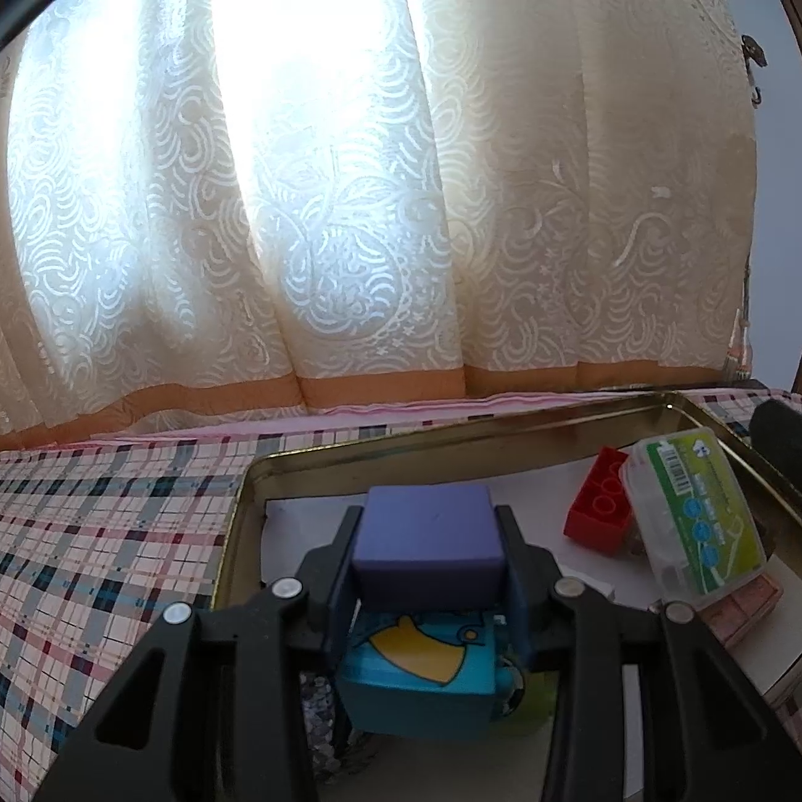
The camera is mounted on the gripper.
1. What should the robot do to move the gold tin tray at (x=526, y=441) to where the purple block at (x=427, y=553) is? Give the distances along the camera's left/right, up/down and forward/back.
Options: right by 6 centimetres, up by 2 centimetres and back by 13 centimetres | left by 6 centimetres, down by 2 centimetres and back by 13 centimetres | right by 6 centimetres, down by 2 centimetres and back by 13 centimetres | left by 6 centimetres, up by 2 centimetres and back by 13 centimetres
left by 6 centimetres, down by 2 centimetres and back by 13 centimetres
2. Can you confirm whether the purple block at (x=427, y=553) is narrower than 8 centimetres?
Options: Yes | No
Yes
